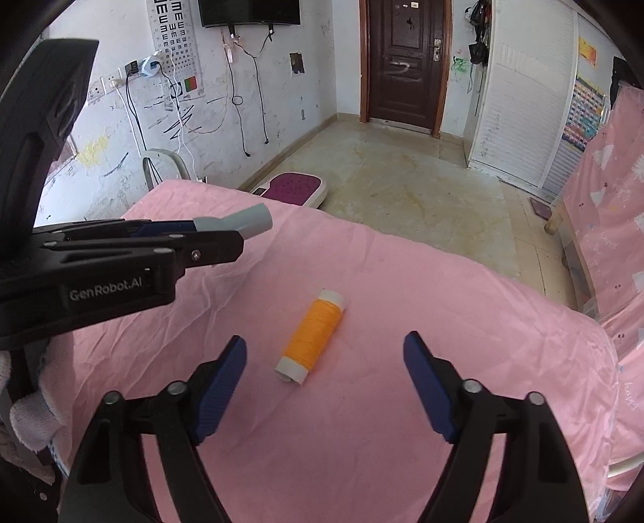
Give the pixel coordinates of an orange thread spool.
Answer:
(312, 336)

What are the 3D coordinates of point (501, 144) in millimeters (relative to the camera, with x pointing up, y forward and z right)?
(1090, 1452, 1498)

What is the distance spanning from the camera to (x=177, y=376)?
12.4cm

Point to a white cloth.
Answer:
(28, 418)

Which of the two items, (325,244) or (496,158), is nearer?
(325,244)

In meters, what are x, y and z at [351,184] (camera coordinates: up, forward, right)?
(0.604, 1.575, 0.193)

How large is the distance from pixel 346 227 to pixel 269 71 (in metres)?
1.712

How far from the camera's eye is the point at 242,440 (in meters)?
0.104

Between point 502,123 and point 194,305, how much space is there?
2289 mm

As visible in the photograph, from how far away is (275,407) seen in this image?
4.56 inches

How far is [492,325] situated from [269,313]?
5.82 inches

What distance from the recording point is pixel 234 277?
0.550 ft

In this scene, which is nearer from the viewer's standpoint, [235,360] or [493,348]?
[235,360]

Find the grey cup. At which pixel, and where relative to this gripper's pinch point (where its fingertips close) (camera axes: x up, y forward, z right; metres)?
(245,220), offset (0.069, 0.011, -0.047)

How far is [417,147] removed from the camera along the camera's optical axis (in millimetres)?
1953

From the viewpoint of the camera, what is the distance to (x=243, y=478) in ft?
0.294

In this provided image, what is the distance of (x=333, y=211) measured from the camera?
4.600 feet

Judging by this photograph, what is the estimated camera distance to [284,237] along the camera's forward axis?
187mm

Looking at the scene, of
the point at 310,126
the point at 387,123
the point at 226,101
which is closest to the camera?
the point at 226,101

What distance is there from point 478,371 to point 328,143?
88.39 inches
